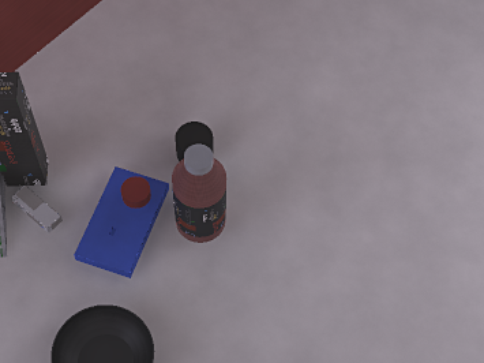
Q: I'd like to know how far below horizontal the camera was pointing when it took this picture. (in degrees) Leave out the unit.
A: 61
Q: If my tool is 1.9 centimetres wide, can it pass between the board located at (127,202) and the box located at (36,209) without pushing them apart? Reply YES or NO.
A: YES
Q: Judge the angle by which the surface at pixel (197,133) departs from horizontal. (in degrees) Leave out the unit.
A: 0
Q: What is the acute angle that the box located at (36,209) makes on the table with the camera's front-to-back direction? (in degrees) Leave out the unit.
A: 52
